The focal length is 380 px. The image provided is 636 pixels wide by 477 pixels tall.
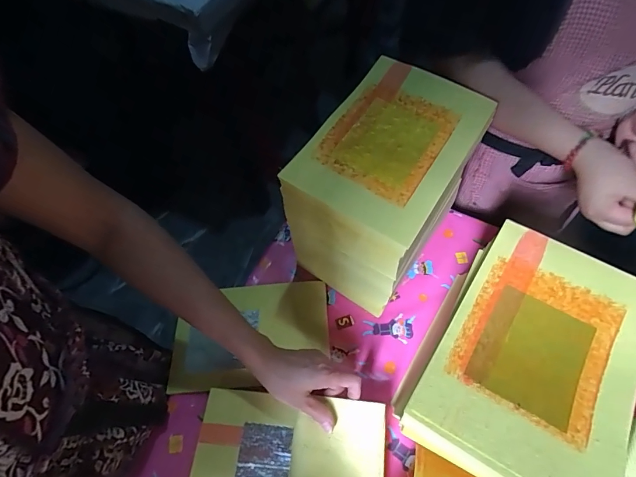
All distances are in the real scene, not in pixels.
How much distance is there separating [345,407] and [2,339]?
0.360 meters

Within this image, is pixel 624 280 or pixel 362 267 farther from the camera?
pixel 362 267

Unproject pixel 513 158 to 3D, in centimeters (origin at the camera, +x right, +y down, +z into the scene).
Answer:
(31.2, -12.6, 59.5)

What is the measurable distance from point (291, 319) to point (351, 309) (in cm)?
9.4

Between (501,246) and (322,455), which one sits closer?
(501,246)

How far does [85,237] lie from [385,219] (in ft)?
0.922

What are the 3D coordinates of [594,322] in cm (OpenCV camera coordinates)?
(26.0, 7.9, 33.9)

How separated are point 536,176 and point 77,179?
630 mm

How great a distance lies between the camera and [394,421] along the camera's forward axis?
0.506m

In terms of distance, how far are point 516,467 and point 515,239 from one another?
209mm

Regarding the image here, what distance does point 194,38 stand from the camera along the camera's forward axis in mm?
934

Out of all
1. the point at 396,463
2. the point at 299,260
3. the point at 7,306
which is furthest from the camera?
the point at 299,260

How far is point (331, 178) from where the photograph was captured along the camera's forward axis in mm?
418

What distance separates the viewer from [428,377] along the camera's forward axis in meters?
0.326

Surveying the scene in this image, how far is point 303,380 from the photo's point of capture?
44.5cm

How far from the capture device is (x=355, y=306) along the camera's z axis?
1.950 ft

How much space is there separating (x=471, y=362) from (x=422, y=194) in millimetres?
172

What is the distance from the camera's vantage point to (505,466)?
0.277 metres

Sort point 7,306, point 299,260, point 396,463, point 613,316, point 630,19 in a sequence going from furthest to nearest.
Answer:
1. point 299,260
2. point 396,463
3. point 630,19
4. point 613,316
5. point 7,306

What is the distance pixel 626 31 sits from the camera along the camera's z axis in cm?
41.2

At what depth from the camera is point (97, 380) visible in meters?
0.416

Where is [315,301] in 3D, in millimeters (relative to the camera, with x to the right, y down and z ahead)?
(-3, 99, 593)

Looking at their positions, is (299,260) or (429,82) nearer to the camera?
(429,82)
